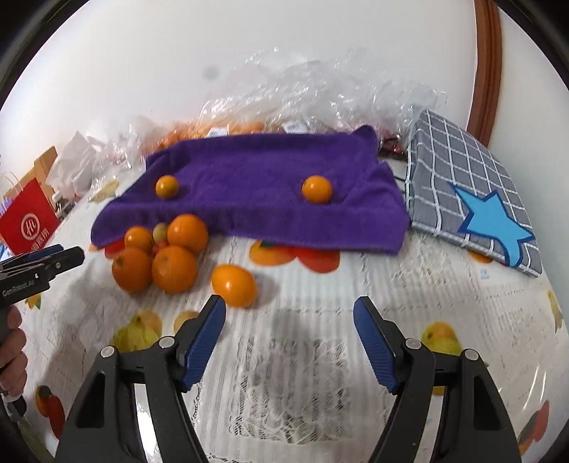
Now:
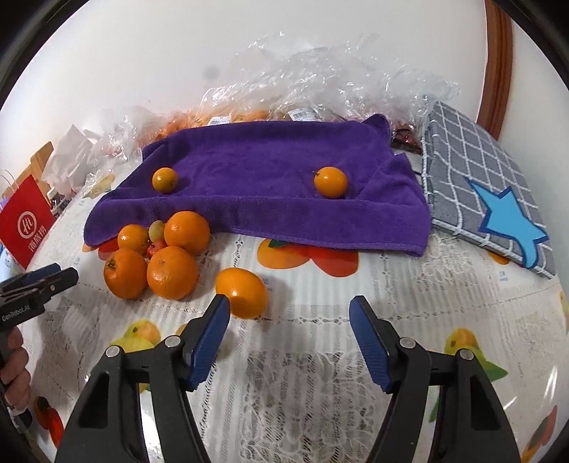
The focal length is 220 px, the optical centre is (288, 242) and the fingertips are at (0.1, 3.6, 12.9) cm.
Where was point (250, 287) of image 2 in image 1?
[242, 282]
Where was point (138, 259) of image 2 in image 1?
[143, 257]
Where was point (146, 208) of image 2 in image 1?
[150, 213]
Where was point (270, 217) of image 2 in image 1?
[262, 221]
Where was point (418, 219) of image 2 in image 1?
[396, 221]
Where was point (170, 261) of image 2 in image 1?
[173, 258]
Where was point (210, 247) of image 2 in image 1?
[208, 247]
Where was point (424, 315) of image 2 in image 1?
[401, 308]
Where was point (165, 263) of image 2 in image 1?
[168, 260]
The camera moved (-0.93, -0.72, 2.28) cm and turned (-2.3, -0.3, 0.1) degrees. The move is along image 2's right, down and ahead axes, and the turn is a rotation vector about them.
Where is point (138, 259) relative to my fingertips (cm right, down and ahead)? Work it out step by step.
In image 1: (143, 257)
Lens distortion: large, but it mostly cancels out here
With the camera's turn undone = (143, 257) rotated by (2.3, 0.3, -0.1) degrees = (145, 248)
Disparity in y = 248 - 259 = -11 px
Pixels from centre = 248 - 242 = 6 px
Depth = (focal length × move down - pixels from centre × move ahead) / disparity = (220 × (-0.72) - 6 × 2.28) / (-11) = (-158.4 - 13.68) / (-11) = -172.08 / (-11) = 15.6 cm
Right of the camera ≈ -13.0 cm
Down from the camera ≈ 1.5 cm
From the fingertips = (right, down, depth) - fingertips = (-13.0, 1.5, 15.6) - (0.1, 3.6, 12.9) = (-13.1, -2.1, 2.7) cm
Is that point where the fingertips would close? no
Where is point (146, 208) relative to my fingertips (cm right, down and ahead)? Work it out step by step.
In image 1: (150, 213)
Lens distortion: too large to triangulate
Depth by eye ≈ 18.3 cm
Right of the camera ≈ -14.1 cm
Down from the camera ≈ -3.3 cm
From the fingertips = (right, down, depth) - fingertips = (-14.1, -3.3, 18.3) - (0.1, 3.6, 12.9) = (-14.2, -6.9, 5.4) cm
Is that point where the fingertips would close? no
